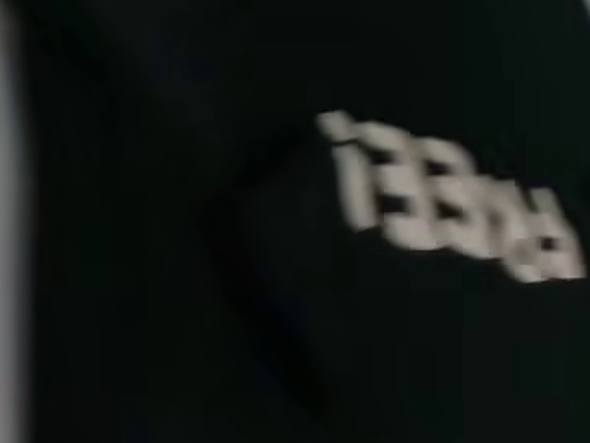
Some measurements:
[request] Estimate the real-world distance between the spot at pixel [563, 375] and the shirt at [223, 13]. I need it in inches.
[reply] 8.2
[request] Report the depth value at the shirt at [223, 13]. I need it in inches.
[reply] 13.7
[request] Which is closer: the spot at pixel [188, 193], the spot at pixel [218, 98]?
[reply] spot at pixel [188, 193]
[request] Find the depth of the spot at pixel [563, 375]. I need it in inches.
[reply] 16.8
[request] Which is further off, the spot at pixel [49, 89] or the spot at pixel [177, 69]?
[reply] spot at pixel [177, 69]
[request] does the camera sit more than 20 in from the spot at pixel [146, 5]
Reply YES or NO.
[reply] NO.
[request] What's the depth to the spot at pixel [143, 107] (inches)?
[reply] 10.8
